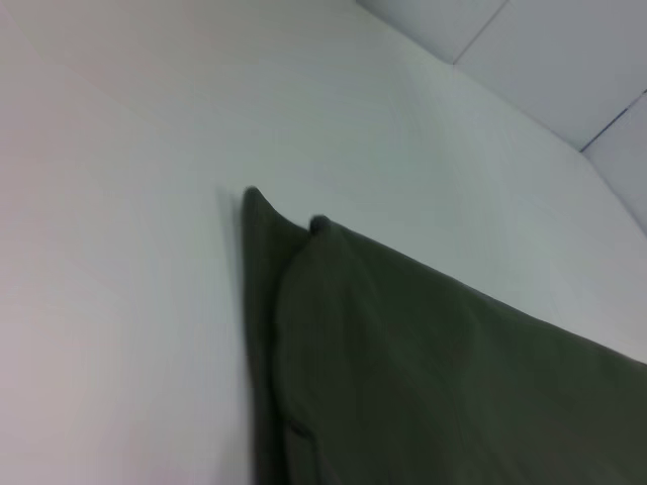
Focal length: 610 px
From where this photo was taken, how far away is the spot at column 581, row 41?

approx. 109.0 centimetres

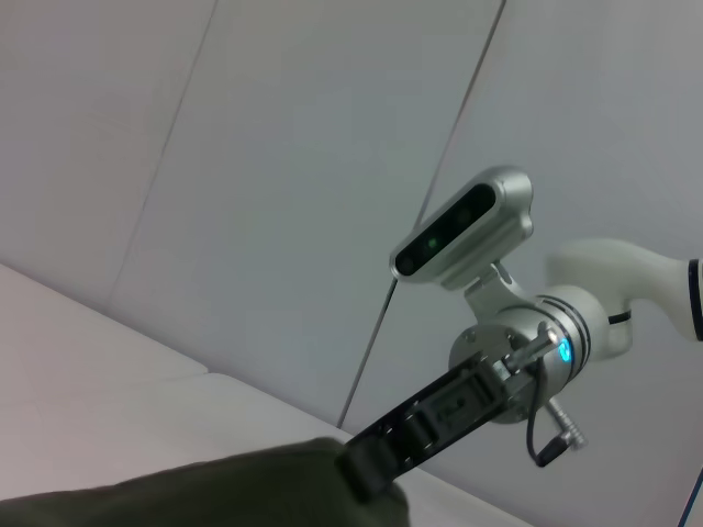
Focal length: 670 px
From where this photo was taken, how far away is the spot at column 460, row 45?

approx. 82.6 centimetres

